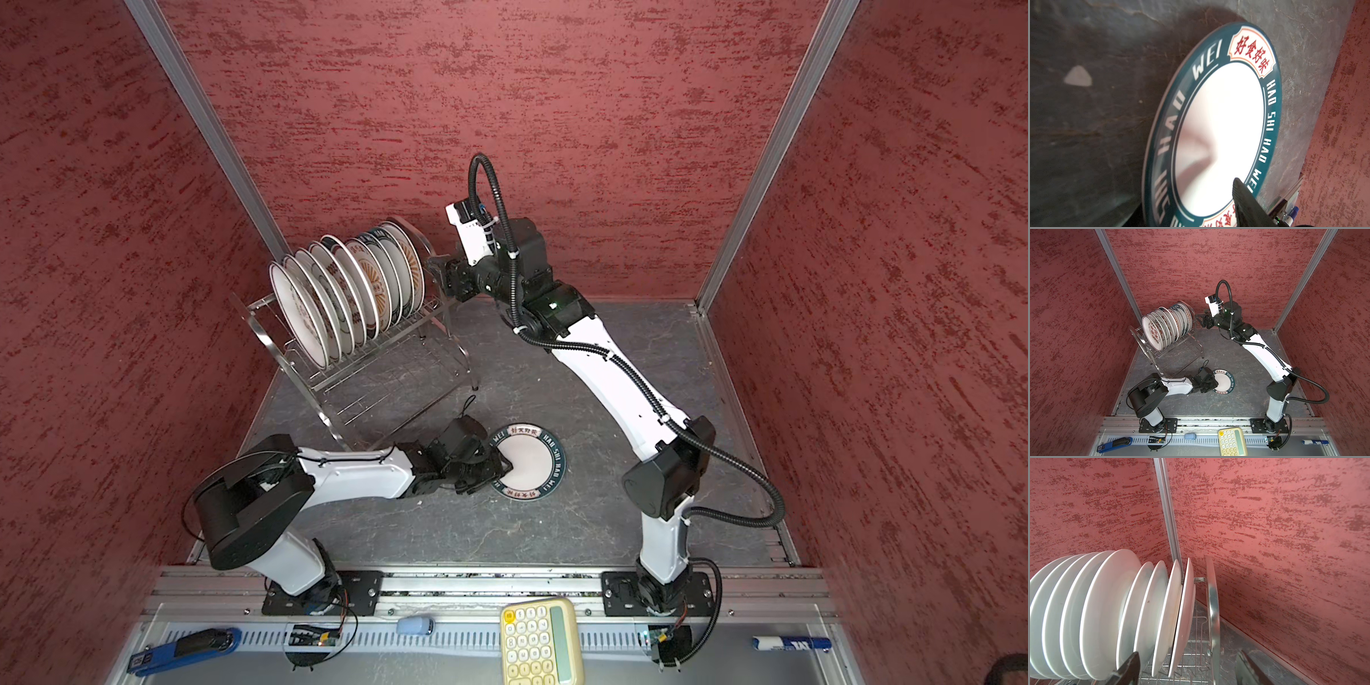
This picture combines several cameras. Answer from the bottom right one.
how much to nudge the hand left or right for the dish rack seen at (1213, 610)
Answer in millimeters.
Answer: right: 38 millimetres
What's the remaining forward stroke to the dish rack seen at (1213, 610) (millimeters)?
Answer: 85 millimetres
